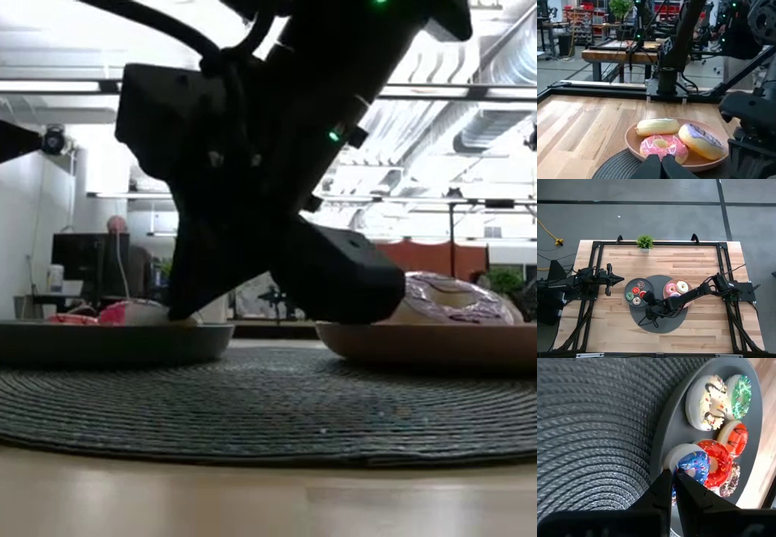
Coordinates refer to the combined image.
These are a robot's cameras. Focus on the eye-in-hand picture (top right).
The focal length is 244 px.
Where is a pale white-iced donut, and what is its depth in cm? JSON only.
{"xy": [657, 127], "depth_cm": 44.7}
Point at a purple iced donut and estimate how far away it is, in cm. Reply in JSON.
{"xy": [703, 140], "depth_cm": 39.6}
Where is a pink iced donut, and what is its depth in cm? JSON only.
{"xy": [661, 147], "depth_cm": 39.8}
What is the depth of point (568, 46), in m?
4.568
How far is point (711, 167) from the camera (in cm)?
38.4
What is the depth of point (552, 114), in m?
0.609
